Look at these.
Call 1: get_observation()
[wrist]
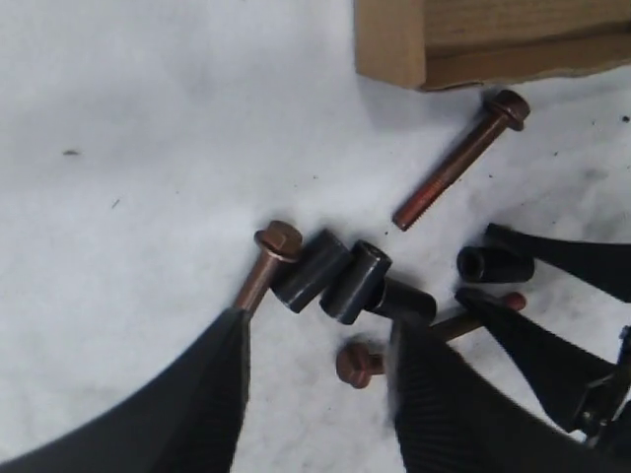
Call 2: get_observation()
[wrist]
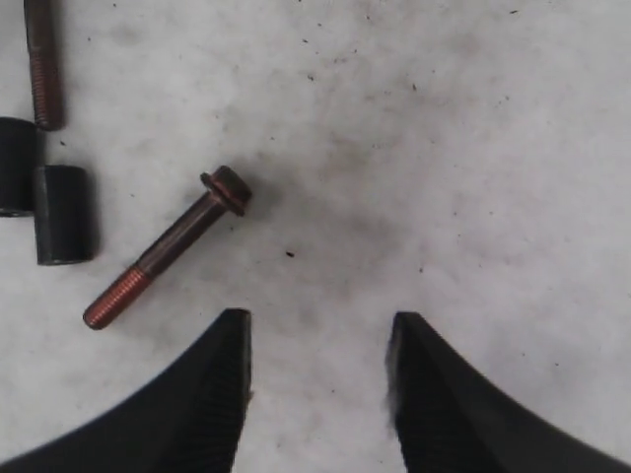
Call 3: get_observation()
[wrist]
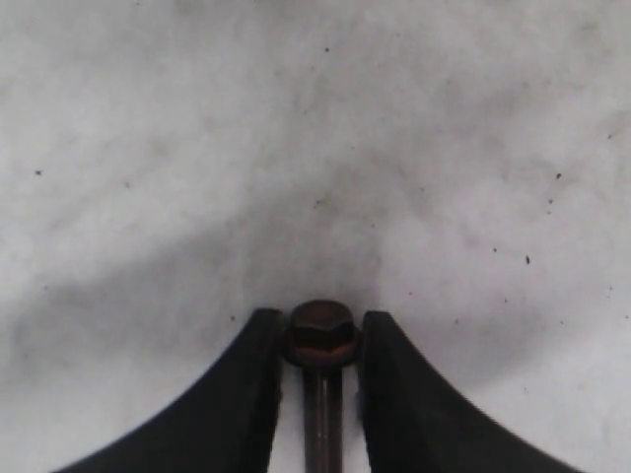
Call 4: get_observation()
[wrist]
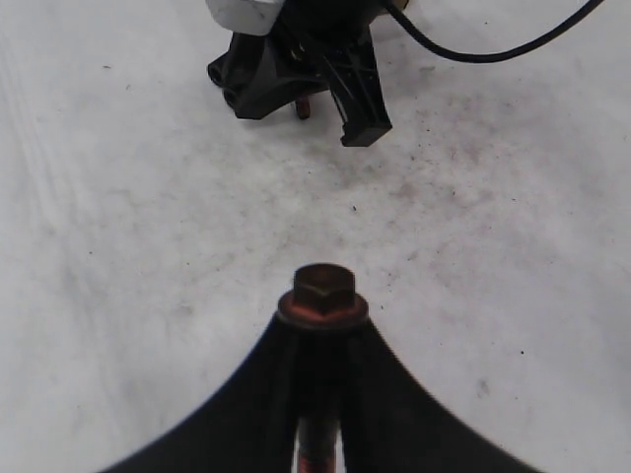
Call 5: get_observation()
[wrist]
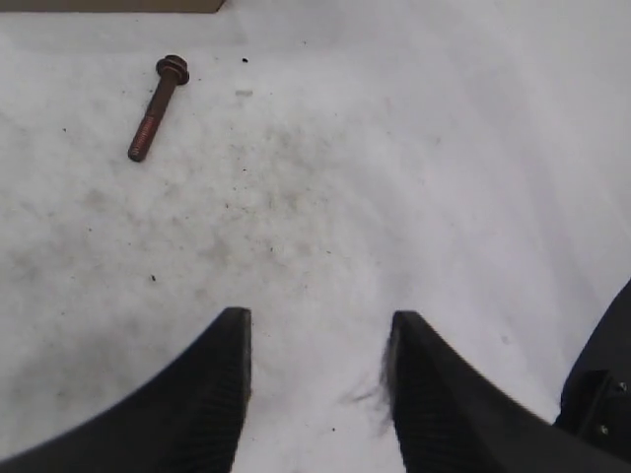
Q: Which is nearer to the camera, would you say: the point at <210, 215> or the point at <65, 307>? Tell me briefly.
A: The point at <65, 307>, I think.
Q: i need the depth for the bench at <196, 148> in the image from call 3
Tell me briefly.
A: Somewhere near 10.8 centimeters.
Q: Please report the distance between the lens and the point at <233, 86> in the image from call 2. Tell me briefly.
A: Roughly 19.3 centimeters from the viewpoint.
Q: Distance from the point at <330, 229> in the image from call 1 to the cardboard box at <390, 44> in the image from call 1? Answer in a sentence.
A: It's about 8.4 centimeters.
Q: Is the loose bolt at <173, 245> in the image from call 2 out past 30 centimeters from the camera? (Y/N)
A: N
